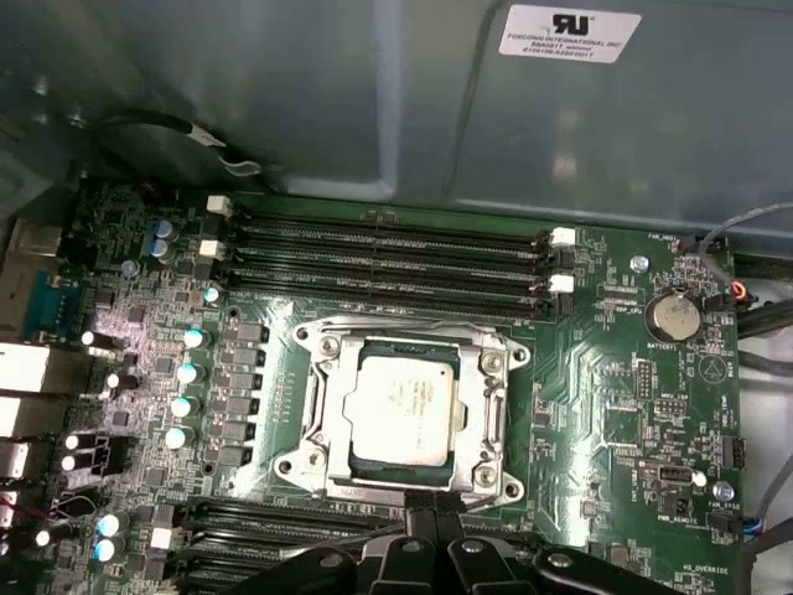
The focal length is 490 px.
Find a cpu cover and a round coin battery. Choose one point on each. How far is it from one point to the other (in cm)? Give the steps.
Cpu cover: at (490, 428), depth ~ 20.1 cm
Round coin battery: at (675, 315), depth ~ 21.0 cm
Offset across the image ~ 9.4 cm
Depth offset = 21.0 - 20.1 = 0.9 cm
Total distance = sqrt(offset across the image**2 + depth offset**2) = sqrt(9.4**2 + 0.9**2) = 9.4 cm
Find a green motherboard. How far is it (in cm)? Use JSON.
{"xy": [620, 397], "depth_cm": 20.9}
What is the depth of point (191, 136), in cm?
18.4
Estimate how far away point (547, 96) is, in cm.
14.2
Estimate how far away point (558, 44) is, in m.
0.121
